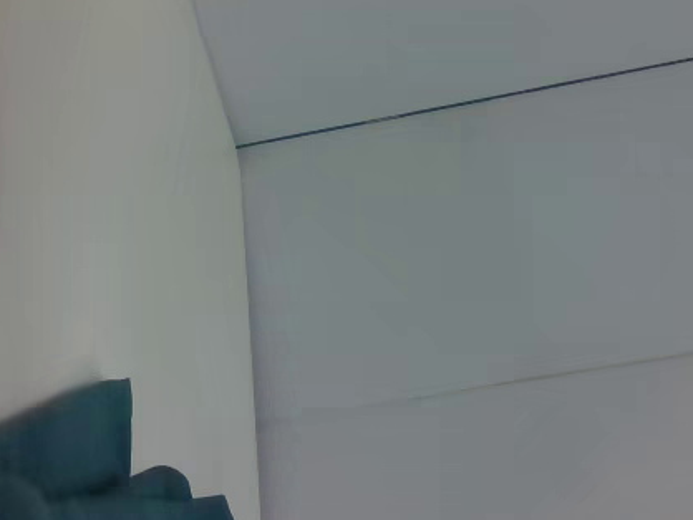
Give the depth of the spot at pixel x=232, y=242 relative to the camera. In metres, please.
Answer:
1.04
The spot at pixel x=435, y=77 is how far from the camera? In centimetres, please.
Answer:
116
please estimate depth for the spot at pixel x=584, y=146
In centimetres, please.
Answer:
114
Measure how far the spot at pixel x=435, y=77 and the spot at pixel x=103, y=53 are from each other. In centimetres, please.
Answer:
59
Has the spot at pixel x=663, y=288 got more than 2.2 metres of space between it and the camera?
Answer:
no
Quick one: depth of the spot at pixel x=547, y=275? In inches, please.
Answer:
42
